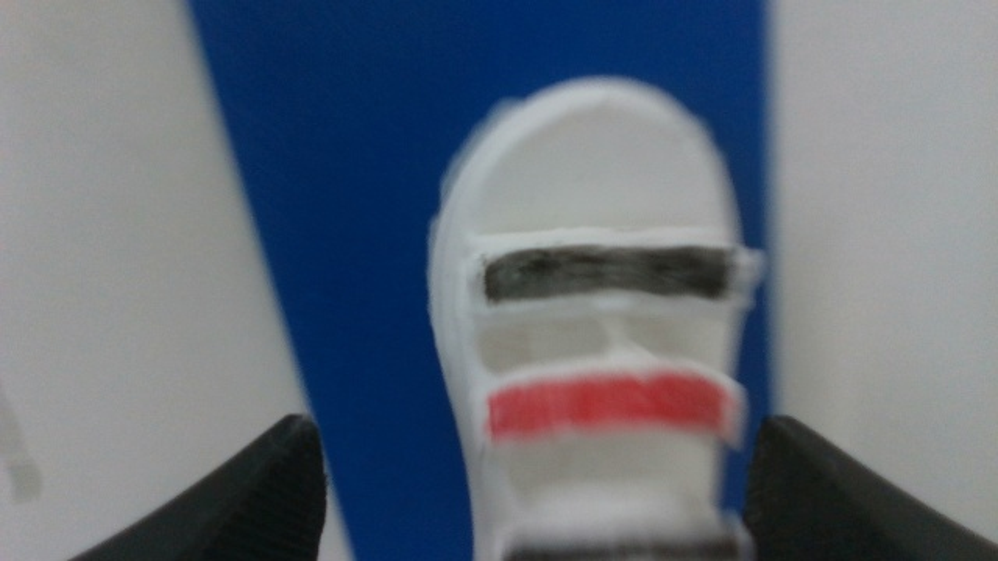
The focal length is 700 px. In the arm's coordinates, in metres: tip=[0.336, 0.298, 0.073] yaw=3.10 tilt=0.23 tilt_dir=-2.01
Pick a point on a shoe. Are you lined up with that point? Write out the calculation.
Shoe: pixel (601, 314)
Where the gripper would land: (524, 426)
Error right in the image ~ 0.017 m
Error up in the image ~ 0.020 m
Image right, in the arm's axes = (cos(yaw), sin(yaw)) = (cos(3.10), sin(3.10)) = (-0.999, 0.042)
Image up, in the arm's axes = (-sin(yaw), cos(yaw)) = (-0.042, -0.999)
Move = error right * image right + error up * image up = 0.017 * (-0.999, 0.042) + 0.020 * (-0.042, -0.999) = (-0.018, -0.019) m
New position = tip + move = (0.336, 0.298) + (-0.018, -0.019) = (0.318, 0.279) m
Length of the move = sqrt((-0.018)**2 + (-0.019)**2) = 0.026 m
Lined up (within 0.02 m)? 0.026 >= 0.02, so no
